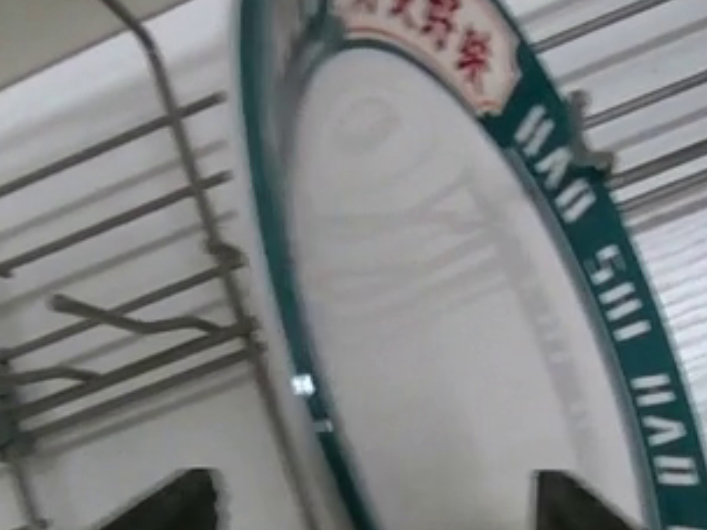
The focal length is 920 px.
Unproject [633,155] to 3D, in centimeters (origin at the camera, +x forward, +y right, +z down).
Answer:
(30.3, 9.2, -3.6)

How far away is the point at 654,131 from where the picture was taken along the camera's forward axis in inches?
11.93

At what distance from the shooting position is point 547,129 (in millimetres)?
249

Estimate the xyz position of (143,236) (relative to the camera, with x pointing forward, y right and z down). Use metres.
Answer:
(0.334, -0.074, -0.009)

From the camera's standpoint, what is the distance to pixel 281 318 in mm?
108

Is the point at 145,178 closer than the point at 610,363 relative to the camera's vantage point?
No

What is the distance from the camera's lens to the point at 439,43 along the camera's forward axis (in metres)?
0.21

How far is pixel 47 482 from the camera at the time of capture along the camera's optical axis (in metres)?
0.32

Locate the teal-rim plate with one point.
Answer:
(446,283)

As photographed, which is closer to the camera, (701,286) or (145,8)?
(701,286)

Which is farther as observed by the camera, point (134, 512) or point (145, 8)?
point (145, 8)

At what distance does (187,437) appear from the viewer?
31.7cm

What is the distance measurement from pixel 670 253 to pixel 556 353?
98mm

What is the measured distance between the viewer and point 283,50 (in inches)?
5.47

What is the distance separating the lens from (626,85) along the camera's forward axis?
307 mm

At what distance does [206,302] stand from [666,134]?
0.17 metres

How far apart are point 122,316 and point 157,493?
210 mm

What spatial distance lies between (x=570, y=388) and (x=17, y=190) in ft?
0.74
